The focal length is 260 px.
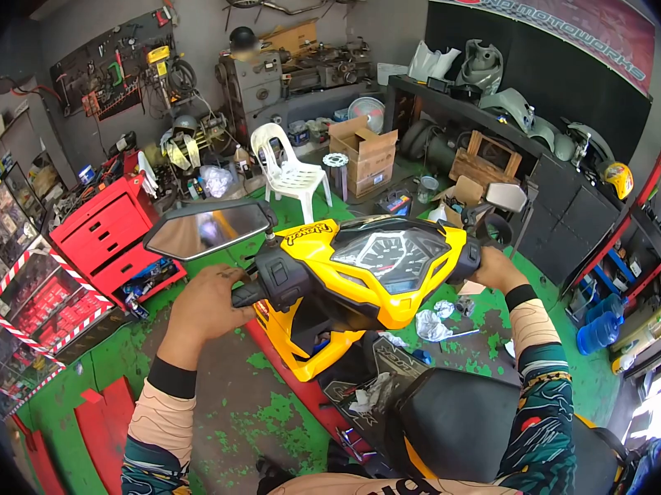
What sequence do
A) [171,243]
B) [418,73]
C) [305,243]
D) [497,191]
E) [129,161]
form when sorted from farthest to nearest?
[418,73] → [129,161] → [171,243] → [497,191] → [305,243]

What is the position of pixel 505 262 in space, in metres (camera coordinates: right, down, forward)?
(0.361, 0.033, 0.435)

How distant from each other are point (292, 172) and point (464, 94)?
4.859ft

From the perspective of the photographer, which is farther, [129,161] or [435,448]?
[129,161]

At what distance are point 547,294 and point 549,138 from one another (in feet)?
4.15

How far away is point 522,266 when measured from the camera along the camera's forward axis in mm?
1782

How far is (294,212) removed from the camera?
6.617 ft

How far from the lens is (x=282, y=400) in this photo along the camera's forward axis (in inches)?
47.40

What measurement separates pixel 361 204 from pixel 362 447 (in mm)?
1877

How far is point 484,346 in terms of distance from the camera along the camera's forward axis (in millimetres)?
1368

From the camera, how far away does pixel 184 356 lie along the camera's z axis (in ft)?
0.82

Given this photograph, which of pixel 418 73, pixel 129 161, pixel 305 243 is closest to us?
pixel 305 243

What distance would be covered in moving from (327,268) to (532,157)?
1.93m

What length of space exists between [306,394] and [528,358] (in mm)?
1070

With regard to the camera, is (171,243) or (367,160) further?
(367,160)

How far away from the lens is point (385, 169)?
2196mm

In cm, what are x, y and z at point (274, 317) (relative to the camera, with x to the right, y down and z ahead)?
(-11.4, 14.4, 49.9)

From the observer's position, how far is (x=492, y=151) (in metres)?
1.65

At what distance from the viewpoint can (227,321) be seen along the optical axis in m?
0.31

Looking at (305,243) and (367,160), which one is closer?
(305,243)

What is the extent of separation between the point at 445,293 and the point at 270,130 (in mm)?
1667

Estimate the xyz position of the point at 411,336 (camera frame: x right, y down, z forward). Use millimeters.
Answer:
(487, 544, 1425)

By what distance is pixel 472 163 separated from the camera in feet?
5.81
